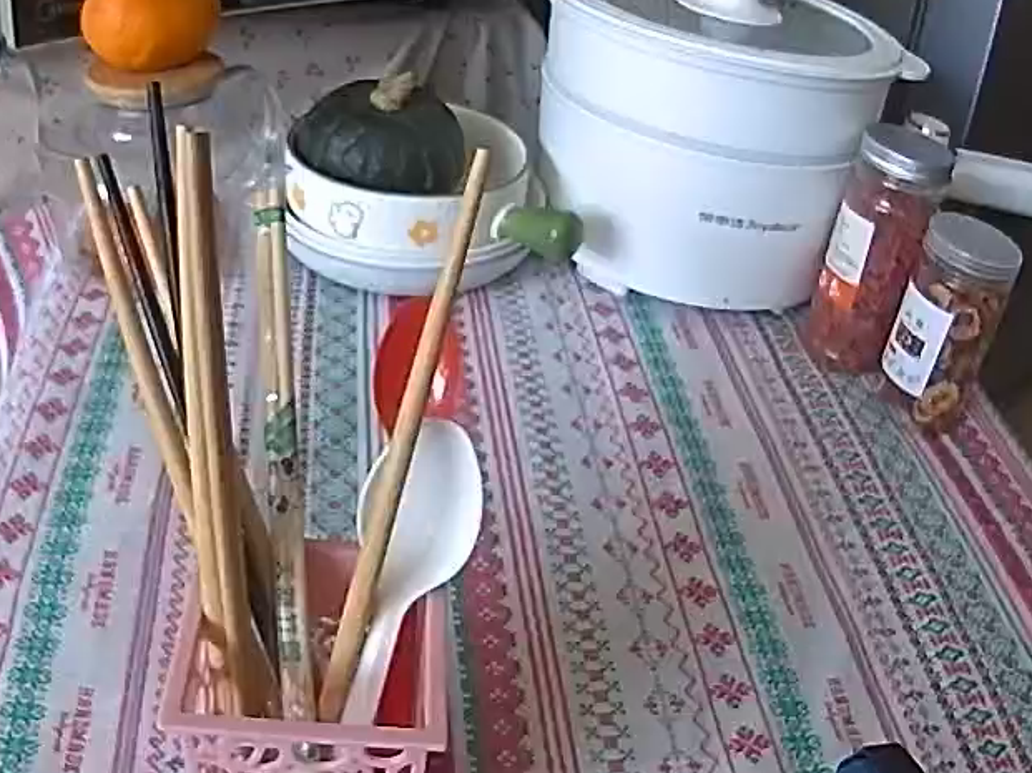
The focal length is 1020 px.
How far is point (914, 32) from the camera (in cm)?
70.6
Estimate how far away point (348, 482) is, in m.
0.491
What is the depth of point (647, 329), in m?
0.614
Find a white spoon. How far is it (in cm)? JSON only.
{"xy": [441, 497], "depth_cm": 29.7}
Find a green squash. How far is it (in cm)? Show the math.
Location: (386, 137)
Edges: (293, 131), (461, 131)
Size in the image = 461 - 293 = 168 px
Physical size ~ 10.1 cm
Distance from the camera = focal length * physical size / size in the image = 1020 * 10.1 / 168 = 61.3 cm
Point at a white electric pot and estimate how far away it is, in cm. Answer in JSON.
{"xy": [700, 122], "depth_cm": 53.9}
